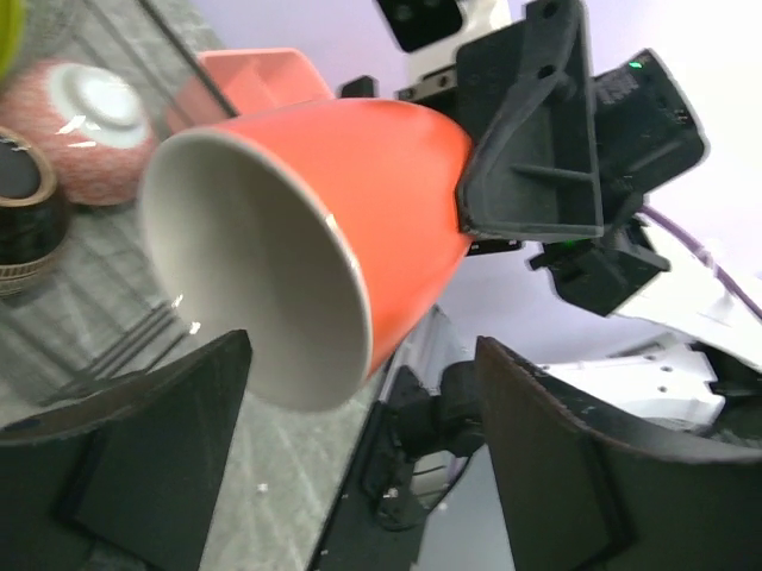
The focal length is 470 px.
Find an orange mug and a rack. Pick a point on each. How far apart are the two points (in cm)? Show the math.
Orange mug: pixel (366, 243), depth ≈ 10.3 cm
Rack: pixel (97, 324), depth ≈ 34.0 cm
Offset across the image ≈ 20.8 cm
Depth offset = 34.0 - 10.3 = 23.7 cm
Total distance = √(offset across the image² + depth offset²) = √(20.8² + 23.7²) = 31.5 cm
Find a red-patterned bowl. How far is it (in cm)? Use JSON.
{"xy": [75, 110], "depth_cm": 31.5}
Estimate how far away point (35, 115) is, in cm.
30.5
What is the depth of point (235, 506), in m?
0.365
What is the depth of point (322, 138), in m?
0.111
